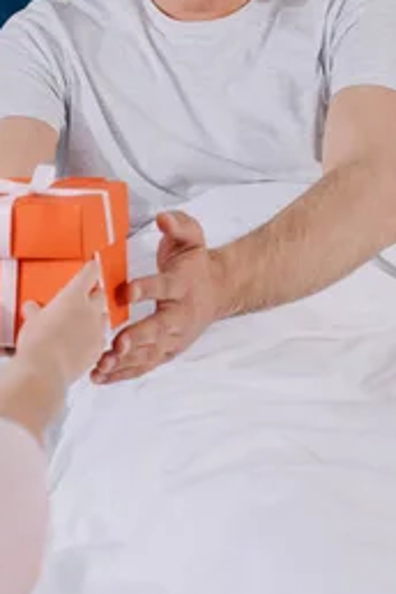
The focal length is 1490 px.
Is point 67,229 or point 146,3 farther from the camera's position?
point 146,3

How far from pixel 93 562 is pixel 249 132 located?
0.70m

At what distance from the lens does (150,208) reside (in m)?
1.81

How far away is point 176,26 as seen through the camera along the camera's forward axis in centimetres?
184

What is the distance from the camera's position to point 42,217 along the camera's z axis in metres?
1.24

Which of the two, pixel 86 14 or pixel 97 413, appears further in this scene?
pixel 86 14

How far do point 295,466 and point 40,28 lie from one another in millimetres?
767

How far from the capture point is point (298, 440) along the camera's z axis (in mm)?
1373

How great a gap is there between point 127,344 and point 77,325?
0.86ft

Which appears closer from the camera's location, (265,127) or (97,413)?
(97,413)

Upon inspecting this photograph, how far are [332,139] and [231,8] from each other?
0.25 metres

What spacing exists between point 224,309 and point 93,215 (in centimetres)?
28

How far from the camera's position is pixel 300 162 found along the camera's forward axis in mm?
1828

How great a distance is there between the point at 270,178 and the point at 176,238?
0.39 metres

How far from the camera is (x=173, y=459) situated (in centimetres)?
135

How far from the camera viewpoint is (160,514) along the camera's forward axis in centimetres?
130

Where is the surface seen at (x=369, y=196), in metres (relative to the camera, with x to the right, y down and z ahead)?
(0.19, -0.11, 1.63)

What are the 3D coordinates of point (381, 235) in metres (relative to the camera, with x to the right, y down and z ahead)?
(0.20, -0.07, 1.62)

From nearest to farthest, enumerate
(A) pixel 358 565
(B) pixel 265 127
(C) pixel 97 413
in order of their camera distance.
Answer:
(A) pixel 358 565 < (C) pixel 97 413 < (B) pixel 265 127

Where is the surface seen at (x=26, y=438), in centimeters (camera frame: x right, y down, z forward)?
(-10, 9, 91)

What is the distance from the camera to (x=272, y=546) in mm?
1207

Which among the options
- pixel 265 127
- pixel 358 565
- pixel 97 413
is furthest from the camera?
pixel 265 127

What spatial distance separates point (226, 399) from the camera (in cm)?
143
